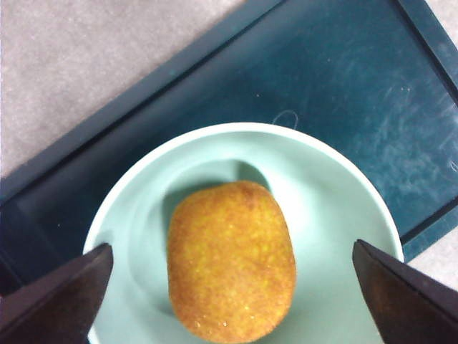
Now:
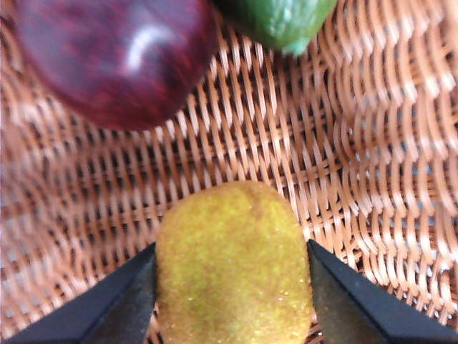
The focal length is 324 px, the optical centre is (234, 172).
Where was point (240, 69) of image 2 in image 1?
out of view
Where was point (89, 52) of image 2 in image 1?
out of view
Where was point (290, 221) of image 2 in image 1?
moved
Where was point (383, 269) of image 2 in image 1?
out of view
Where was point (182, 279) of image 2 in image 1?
moved
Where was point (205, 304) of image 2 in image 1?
moved
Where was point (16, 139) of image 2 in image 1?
out of view
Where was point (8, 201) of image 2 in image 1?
out of view
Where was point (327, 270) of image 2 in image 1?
on the gripper
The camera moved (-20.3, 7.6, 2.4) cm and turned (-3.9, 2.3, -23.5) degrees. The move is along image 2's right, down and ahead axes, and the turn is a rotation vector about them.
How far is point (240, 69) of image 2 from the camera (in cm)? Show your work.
In image 1: out of view, so can't triangulate
Estimated depth ≈ 14.4 cm
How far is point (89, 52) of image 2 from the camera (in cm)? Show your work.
In image 1: out of view, so can't triangulate
Estimated depth ≈ 8.7 cm
